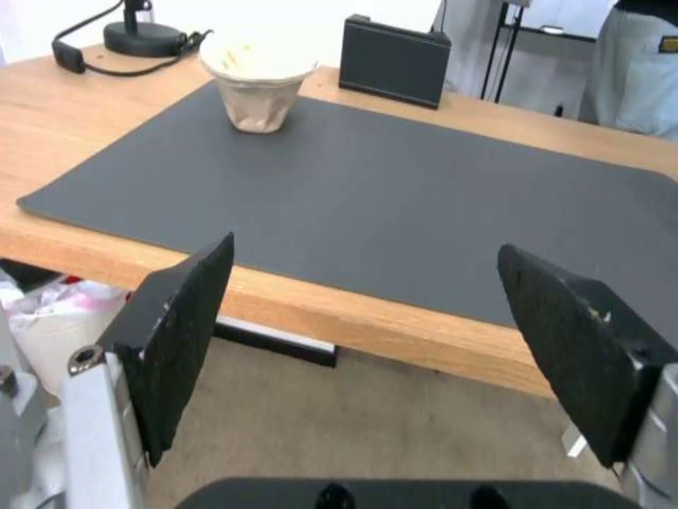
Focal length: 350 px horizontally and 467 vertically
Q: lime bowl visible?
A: No
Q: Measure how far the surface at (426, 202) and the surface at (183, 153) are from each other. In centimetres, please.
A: Approx. 26 cm
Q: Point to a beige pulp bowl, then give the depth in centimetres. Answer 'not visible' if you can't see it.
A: (258, 85), 37 cm
